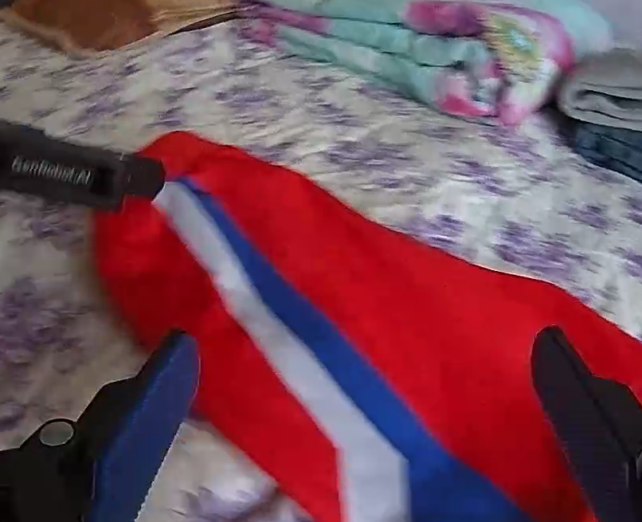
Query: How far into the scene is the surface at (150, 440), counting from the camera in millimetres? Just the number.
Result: 90
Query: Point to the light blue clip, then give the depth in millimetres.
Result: Not found.
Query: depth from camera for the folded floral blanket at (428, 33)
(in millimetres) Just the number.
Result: 485
